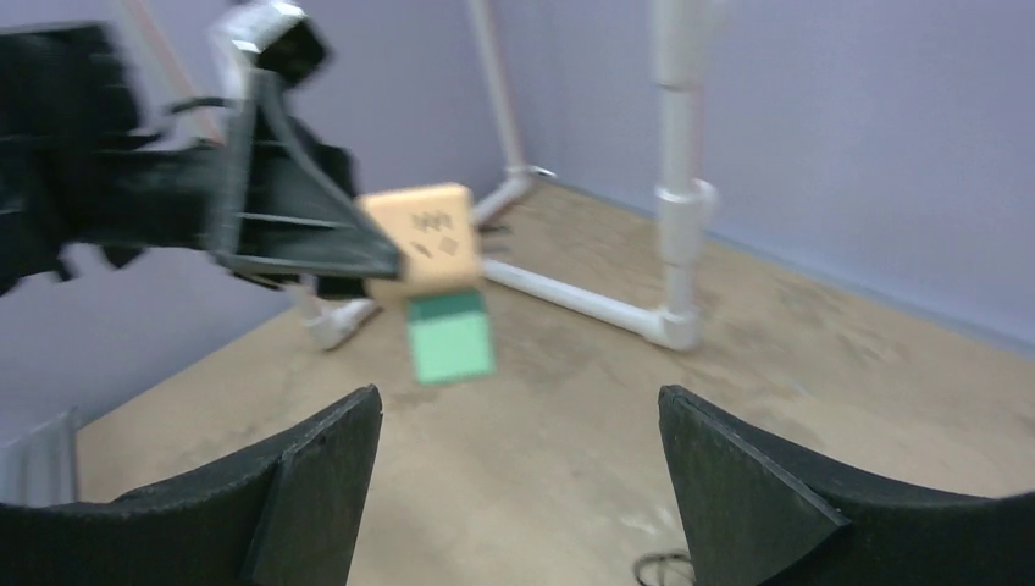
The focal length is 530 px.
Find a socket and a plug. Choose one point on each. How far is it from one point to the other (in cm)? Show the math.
Socket: at (420, 235), depth ≈ 26.9 cm
Plug: at (449, 341), depth ≈ 26.5 cm
Gap in the image plane ≈ 5.6 cm
Depth gap = 26.9 - 26.5 = 0.4 cm
Straight-line distance = √(gap in the image plane² + depth gap²) = √(5.6² + 0.4²) = 5.6 cm
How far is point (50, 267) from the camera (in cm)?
28.5
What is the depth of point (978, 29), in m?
0.38
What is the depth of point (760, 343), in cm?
50.7
